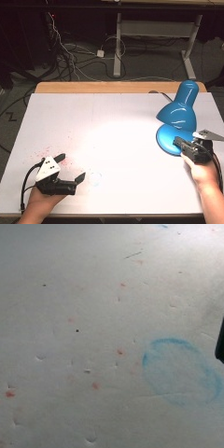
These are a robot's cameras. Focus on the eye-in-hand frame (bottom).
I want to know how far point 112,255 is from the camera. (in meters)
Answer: 0.244 m
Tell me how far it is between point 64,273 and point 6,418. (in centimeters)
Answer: 13.1 cm
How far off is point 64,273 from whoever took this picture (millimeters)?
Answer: 213 mm
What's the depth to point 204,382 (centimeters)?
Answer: 15.7 cm
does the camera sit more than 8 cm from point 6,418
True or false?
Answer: true
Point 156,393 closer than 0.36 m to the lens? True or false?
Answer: true
